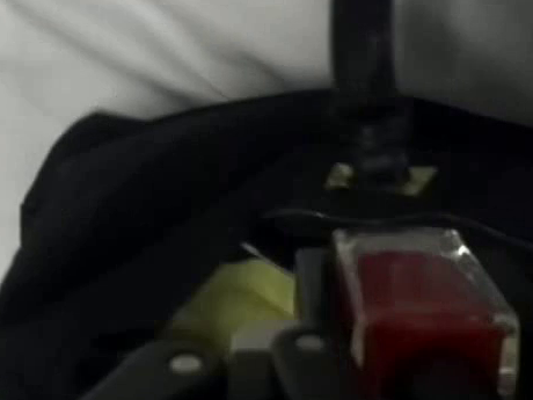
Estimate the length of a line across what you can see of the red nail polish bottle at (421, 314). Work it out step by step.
Actual size ≈ 2.6 cm
Edges: (353, 319), (510, 308)
Apparent size = √((510 - 353)² + (319 - 308)²) = 157 px
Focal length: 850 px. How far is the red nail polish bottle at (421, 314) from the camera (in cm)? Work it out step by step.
Depth = focal length × actual size / apparent size = 850 × 2.6 / 157 = 14.1 cm
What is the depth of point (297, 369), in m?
0.120
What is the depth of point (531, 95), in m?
0.301
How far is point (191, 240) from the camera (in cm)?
22.0
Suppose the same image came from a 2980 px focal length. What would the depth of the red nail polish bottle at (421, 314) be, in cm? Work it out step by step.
Depth = focal length × actual size / apparent size = 2980 × 2.6 / 157 = 49.4 cm
